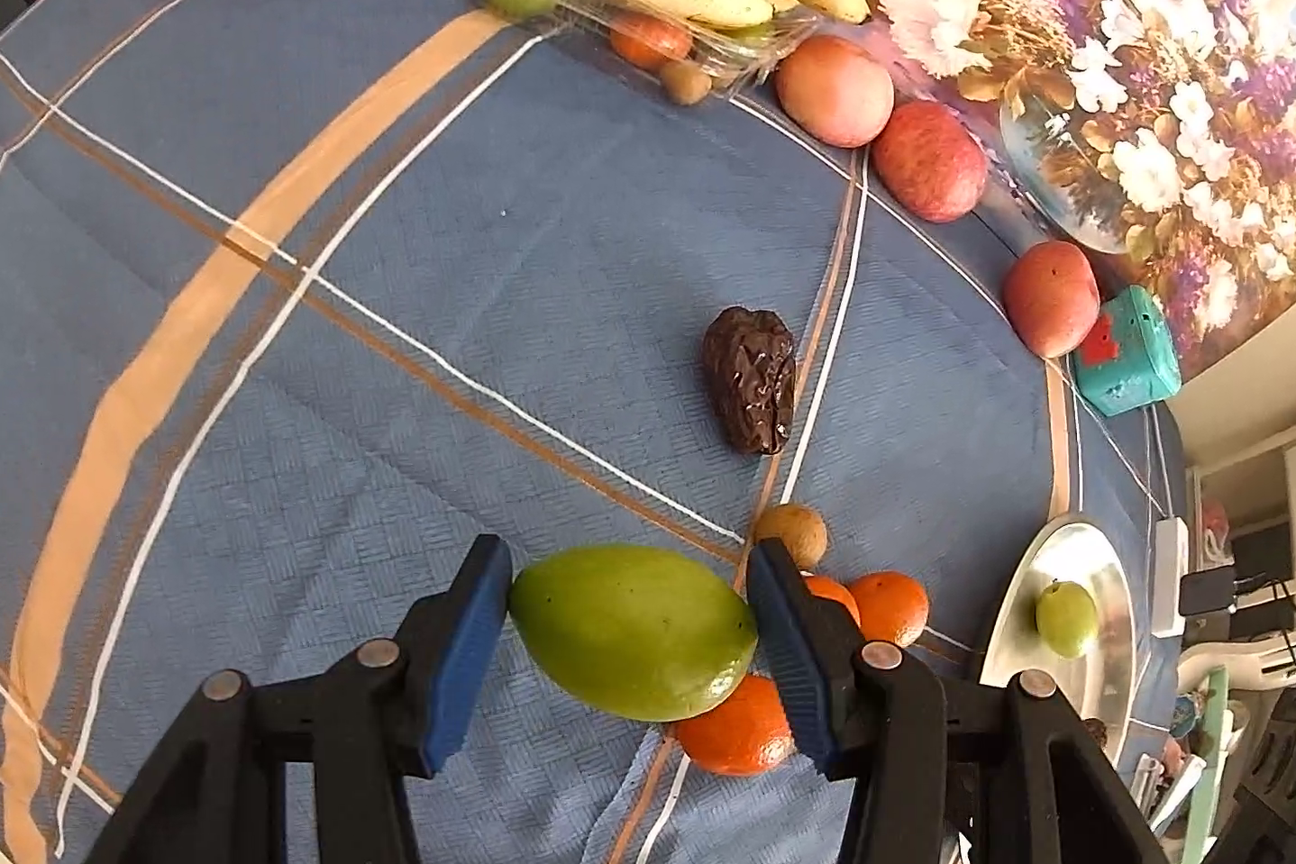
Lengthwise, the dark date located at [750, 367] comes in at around 0.052 metres.
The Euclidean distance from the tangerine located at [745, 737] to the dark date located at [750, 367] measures 0.126 metres.
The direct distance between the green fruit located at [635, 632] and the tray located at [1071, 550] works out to 0.314 metres.
